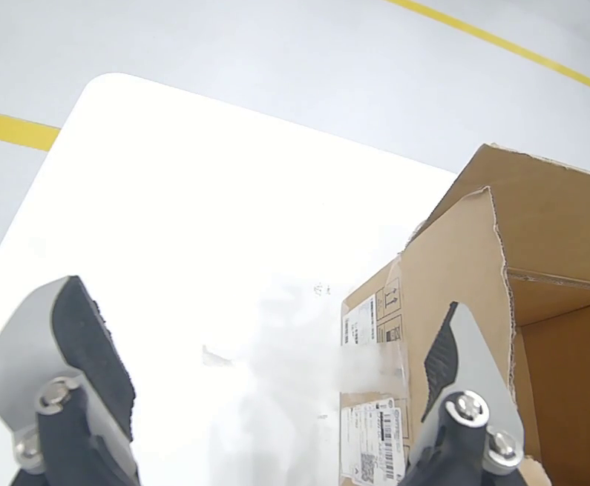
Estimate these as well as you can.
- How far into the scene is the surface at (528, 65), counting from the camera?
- About 221.5 cm from the camera.
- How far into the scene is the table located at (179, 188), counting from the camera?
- About 50.0 cm from the camera.
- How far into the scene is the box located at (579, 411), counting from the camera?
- About 41.2 cm from the camera.
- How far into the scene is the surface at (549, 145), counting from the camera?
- About 193.9 cm from the camera.
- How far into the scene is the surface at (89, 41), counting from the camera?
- About 137.1 cm from the camera.
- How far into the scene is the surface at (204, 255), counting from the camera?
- About 46.5 cm from the camera.
